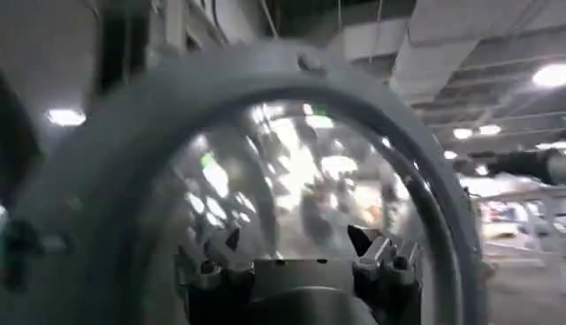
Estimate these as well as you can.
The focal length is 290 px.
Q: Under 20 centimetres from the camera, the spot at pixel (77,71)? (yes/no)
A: no
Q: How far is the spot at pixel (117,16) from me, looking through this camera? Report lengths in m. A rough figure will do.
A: about 0.38 metres
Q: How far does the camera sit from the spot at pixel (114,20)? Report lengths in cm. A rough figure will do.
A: about 38 centimetres
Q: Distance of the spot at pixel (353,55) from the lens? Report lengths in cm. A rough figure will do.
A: about 705 centimetres
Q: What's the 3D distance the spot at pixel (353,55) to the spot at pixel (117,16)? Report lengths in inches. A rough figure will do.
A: about 290 inches
